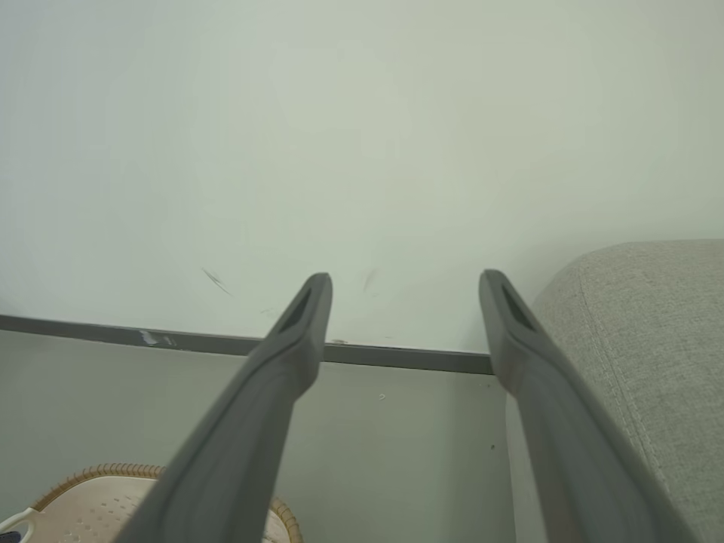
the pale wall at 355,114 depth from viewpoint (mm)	386
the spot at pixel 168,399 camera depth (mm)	629
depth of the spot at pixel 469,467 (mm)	466
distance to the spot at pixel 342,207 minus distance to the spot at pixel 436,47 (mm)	130
